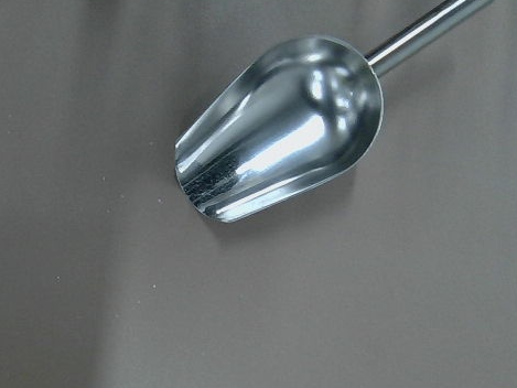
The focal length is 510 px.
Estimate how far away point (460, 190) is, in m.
0.38
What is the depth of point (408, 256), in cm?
37.8
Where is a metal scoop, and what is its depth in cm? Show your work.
Position in the image: (297, 119)
Endpoints: (296, 39), (376, 132)
Span in the image = sqrt((376 - 296)**2 + (132 - 39)**2) = 123 px
Physical span ~ 8.2 cm
Depth = focal length * physical span / span in the image = 510 * 8.2 / 123 = 34.0 cm
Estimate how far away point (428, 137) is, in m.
0.38
